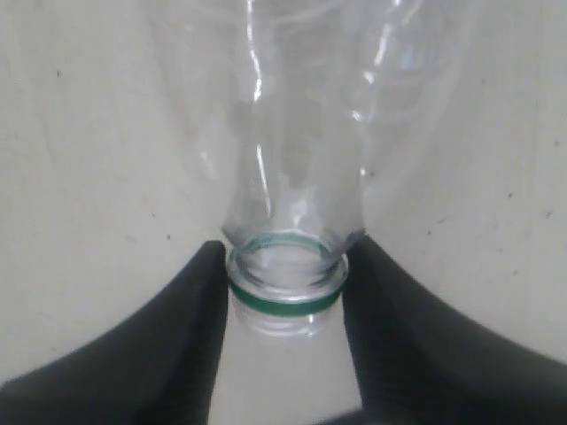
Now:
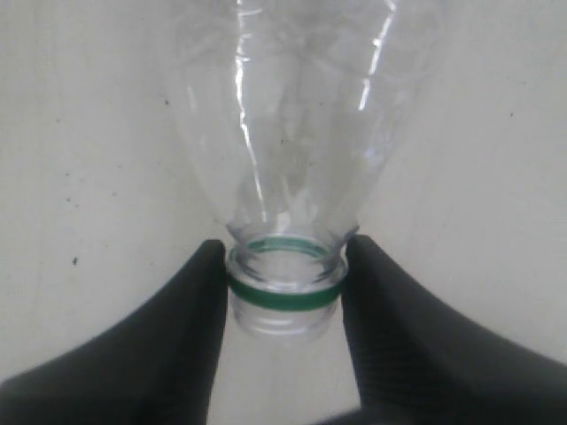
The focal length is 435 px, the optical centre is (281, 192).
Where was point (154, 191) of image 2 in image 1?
hidden
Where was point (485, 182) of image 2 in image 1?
out of view
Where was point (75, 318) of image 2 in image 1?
[307, 392]
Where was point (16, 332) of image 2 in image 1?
[253, 409]
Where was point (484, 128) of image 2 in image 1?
out of view
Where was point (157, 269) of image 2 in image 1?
hidden
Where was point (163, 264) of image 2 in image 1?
hidden
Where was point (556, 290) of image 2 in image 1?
out of view
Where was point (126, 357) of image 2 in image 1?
on the gripper
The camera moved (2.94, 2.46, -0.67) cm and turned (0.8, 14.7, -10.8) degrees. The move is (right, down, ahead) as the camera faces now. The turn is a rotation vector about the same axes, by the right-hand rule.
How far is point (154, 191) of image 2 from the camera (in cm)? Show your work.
Same point in image 1: hidden, so can't triangulate
Depth by eye ≈ 14.0 cm
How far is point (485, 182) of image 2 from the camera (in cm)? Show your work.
Same point in image 1: out of view, so can't triangulate
Depth by eye ≈ 14.0 cm
